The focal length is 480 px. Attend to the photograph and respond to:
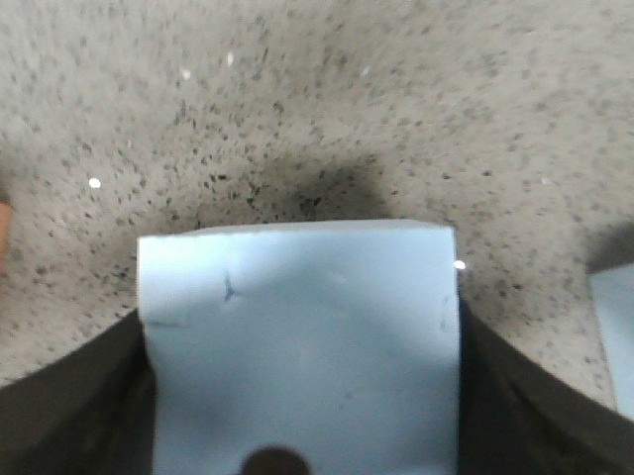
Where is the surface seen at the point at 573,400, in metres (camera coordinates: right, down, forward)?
(0.038, 0.028, 0.074)

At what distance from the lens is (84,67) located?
0.166 meters

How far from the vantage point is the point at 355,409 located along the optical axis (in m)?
0.089

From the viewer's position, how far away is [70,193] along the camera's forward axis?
0.549 ft

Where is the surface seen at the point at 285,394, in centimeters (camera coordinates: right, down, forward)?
(-0.6, 3.2, 8.8)

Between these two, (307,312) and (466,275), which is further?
(466,275)

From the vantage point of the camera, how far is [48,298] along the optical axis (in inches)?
6.63

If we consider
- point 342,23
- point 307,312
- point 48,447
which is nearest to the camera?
point 48,447

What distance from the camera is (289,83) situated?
0.167 meters

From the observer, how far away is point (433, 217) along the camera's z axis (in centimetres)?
16.8

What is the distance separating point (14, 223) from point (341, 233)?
134 millimetres

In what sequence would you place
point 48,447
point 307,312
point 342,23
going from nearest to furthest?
point 48,447 → point 307,312 → point 342,23

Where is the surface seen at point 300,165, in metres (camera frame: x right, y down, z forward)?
(-0.006, -0.017, 0.168)

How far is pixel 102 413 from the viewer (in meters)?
0.073

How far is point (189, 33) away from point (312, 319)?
12.0 centimetres

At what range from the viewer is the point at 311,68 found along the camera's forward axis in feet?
0.546

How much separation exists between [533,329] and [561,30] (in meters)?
0.103

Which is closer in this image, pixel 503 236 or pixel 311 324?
pixel 311 324

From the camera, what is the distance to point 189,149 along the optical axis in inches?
6.58

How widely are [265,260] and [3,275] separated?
128 millimetres

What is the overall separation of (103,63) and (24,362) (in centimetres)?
10.6

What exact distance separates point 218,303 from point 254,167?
0.086 meters

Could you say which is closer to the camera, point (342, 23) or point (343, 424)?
point (343, 424)
